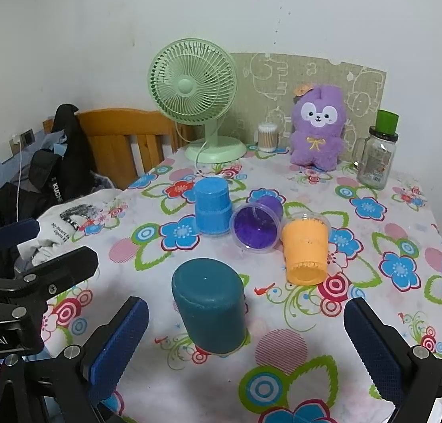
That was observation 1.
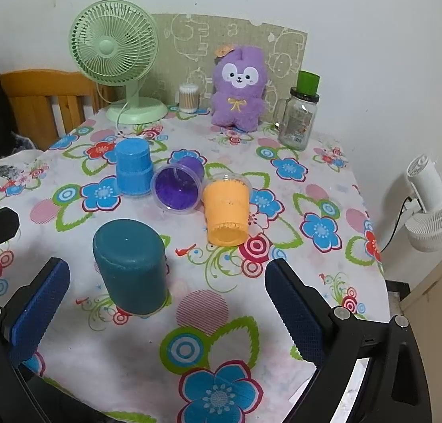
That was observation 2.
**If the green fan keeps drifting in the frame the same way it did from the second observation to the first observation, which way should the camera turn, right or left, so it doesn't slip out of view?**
right

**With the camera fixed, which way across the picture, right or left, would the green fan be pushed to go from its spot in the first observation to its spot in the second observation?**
left

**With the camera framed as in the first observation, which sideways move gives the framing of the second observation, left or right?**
right

